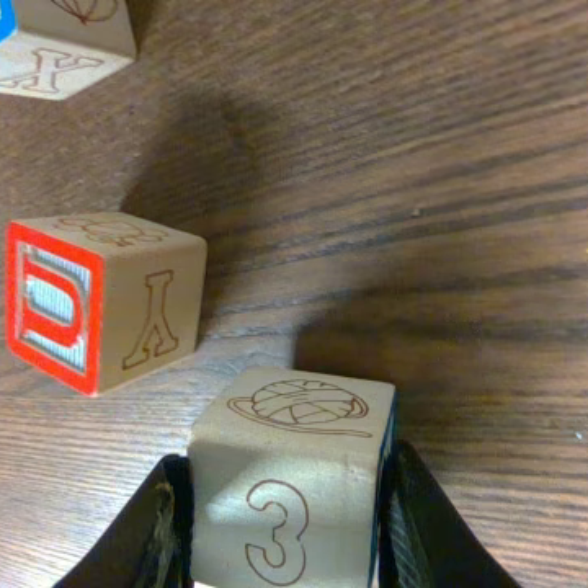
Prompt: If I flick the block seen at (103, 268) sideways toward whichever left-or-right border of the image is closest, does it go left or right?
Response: left

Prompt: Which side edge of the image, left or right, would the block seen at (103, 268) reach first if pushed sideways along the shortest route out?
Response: left

